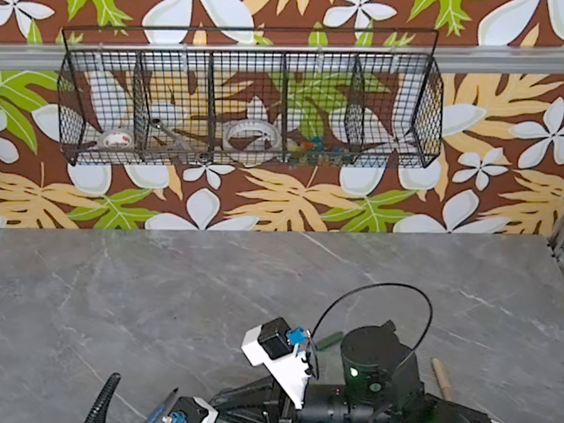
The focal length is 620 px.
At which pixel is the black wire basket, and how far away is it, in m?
(170, 95), 1.015 m
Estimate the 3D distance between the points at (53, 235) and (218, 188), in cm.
35.6
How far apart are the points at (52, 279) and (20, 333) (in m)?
0.130
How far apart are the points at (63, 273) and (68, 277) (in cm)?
1.6
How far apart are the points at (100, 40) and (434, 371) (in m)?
0.750
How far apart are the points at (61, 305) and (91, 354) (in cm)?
13.1
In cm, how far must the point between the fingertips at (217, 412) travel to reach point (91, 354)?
42.2
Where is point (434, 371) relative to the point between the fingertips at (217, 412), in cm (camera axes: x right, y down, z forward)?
35.4, -1.1, 32.0
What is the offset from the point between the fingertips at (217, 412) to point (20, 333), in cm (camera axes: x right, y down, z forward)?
-35.9, -7.2, 38.3
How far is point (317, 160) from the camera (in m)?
0.952
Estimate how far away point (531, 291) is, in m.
1.157
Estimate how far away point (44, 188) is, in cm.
117.2
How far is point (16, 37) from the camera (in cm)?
93.9
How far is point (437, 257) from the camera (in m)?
1.235
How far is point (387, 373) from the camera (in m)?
0.574
